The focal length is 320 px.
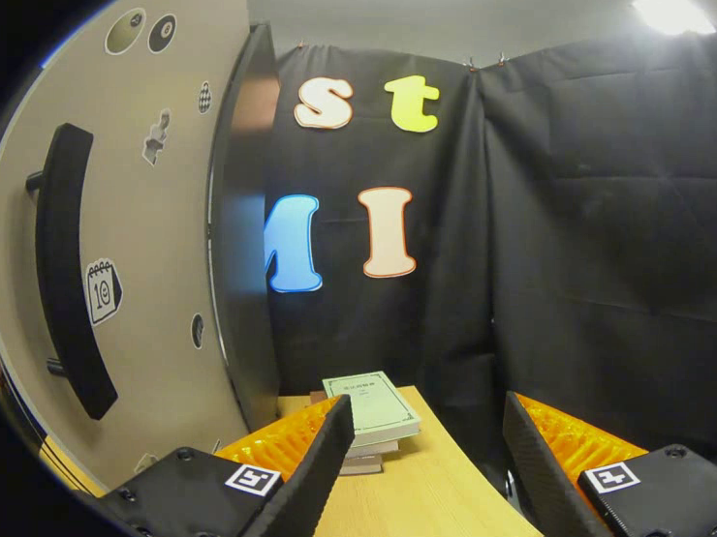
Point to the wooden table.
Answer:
(417, 507)

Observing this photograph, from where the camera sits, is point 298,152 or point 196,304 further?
point 298,152

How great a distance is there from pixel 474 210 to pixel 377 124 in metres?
0.46

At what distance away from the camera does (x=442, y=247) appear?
3.177ft

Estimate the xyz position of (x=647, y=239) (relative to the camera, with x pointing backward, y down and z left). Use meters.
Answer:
(-0.471, -0.082, -0.649)

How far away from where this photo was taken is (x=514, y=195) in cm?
81.4

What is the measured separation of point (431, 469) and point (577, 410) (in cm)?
46.6

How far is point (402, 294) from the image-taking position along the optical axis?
96.2 centimetres

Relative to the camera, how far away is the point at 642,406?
1.417 ft

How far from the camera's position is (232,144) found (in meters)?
0.38

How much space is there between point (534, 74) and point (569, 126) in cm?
30.2

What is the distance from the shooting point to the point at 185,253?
31.5cm

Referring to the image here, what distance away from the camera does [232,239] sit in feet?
1.45

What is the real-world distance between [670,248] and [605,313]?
25.4 cm

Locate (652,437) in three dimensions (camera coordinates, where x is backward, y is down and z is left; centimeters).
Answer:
(-38.0, 49.8, -69.1)

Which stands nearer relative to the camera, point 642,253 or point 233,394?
point 233,394

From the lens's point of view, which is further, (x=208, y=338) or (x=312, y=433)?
(x=208, y=338)

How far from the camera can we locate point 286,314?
86.9cm
